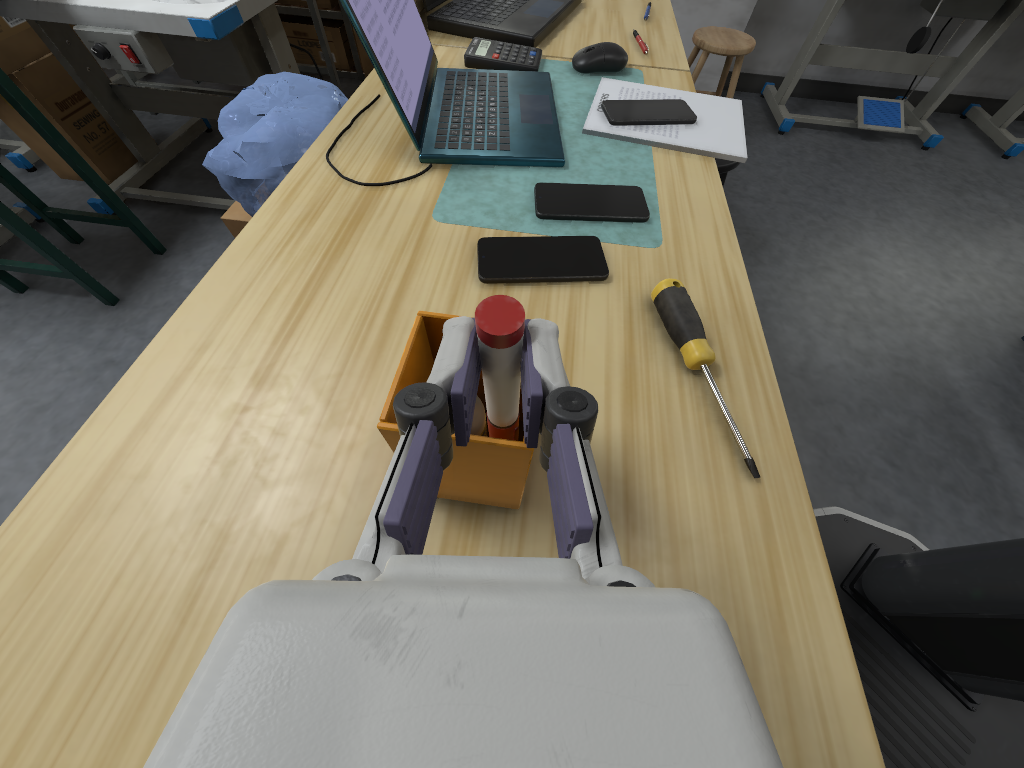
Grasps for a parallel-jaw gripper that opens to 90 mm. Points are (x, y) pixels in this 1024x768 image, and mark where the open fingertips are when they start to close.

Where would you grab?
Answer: [[656, 345], [711, 335]]

